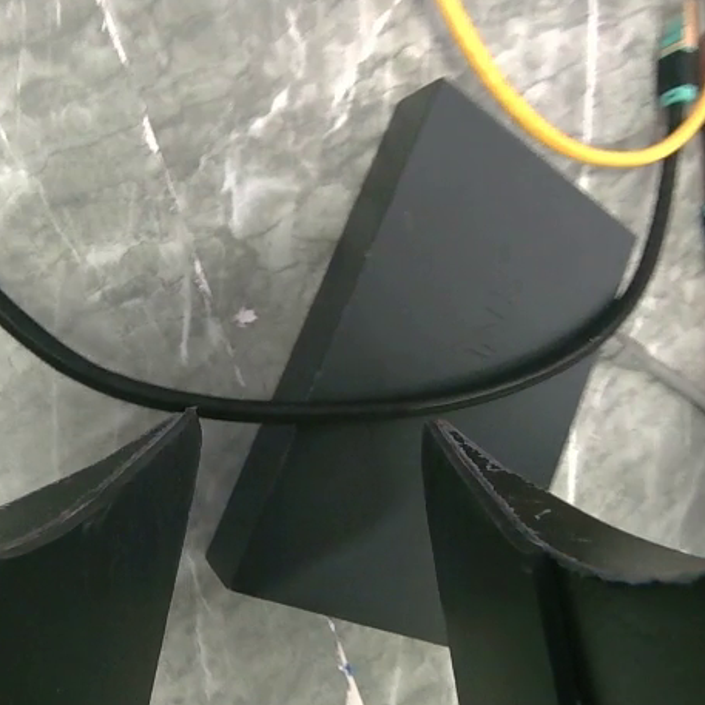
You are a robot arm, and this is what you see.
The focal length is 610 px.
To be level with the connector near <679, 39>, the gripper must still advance 0.191m.
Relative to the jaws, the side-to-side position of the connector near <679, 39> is 0.153m right.
